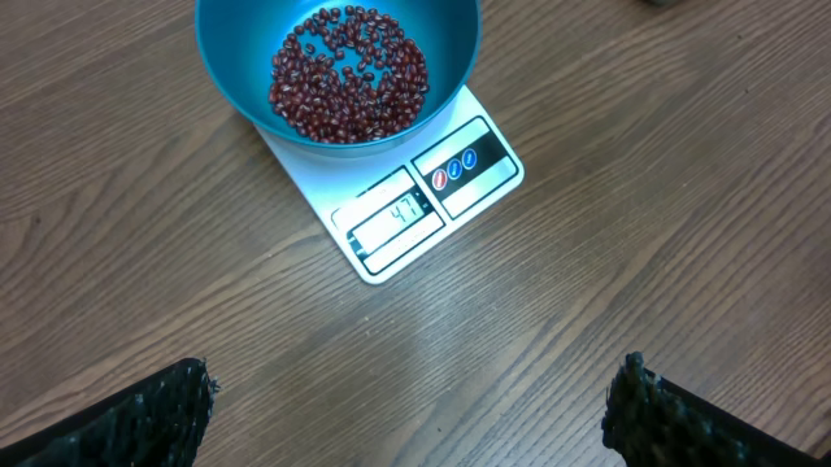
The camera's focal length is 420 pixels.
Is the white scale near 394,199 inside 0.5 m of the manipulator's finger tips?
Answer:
Yes.
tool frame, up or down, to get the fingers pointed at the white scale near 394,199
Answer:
Down.
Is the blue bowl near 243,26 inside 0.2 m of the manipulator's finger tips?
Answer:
No.
